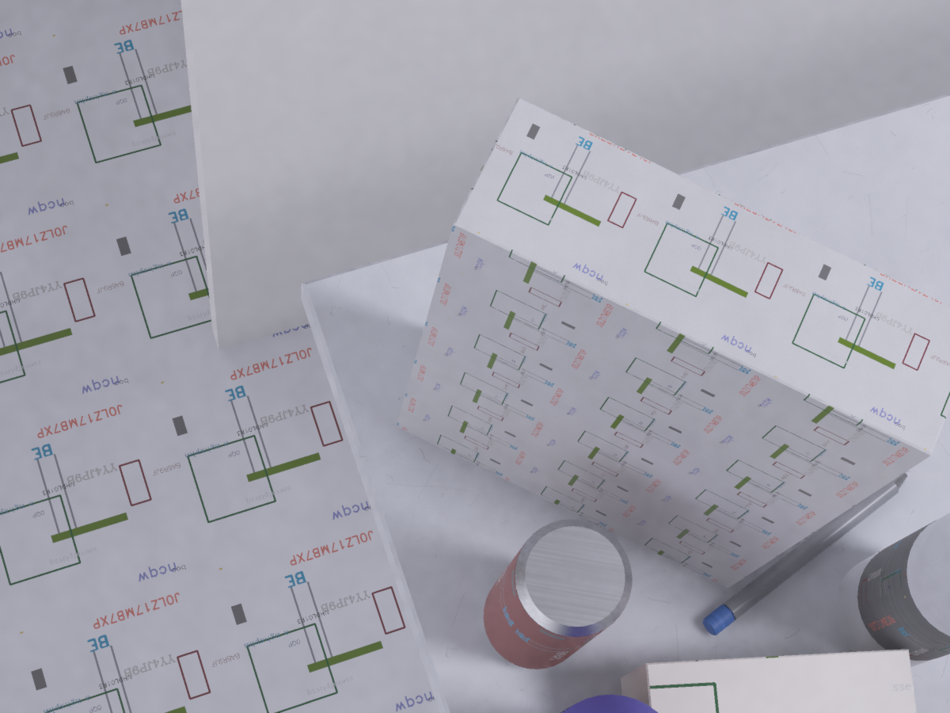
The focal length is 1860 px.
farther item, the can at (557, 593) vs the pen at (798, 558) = The pen
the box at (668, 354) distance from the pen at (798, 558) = 30 centimetres
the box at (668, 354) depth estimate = 70 centimetres
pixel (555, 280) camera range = 68 centimetres
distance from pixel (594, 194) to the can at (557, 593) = 21 centimetres
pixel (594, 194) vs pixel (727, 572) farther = Pixel (727, 572)
